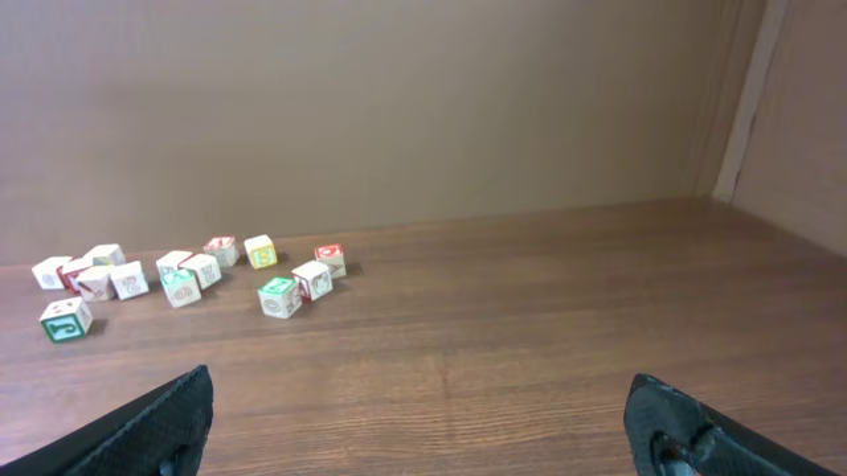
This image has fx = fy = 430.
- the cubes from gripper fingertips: 363 mm
